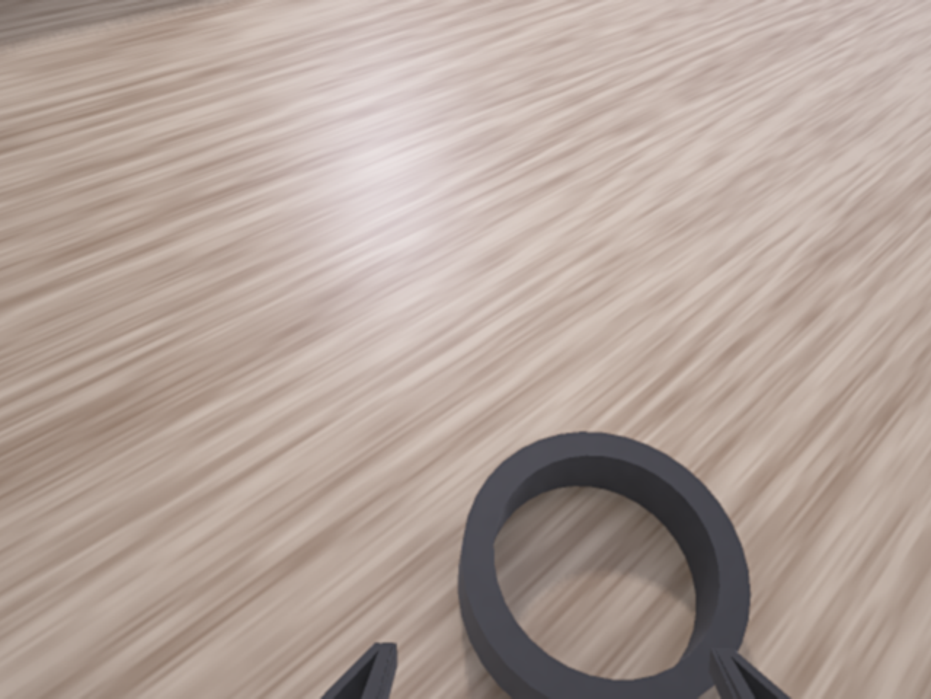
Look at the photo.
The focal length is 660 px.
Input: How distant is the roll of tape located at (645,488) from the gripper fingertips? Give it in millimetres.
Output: The gap is 118 mm.
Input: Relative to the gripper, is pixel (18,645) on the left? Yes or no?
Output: Yes
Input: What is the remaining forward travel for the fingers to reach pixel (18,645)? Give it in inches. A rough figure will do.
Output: About 2 in.
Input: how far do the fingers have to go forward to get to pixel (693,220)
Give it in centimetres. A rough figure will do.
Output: About 26 cm along the axis.
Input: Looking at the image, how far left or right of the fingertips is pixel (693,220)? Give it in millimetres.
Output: Roughly 95 mm to the right.
